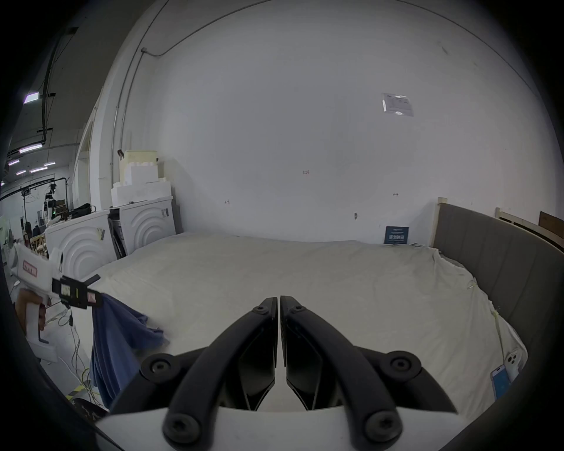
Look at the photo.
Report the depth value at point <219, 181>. Around 1289 mm.
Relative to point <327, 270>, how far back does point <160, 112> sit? Approximately 608 mm.
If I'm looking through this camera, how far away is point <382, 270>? Approximately 649 mm.
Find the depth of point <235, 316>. It's 452 mm away.
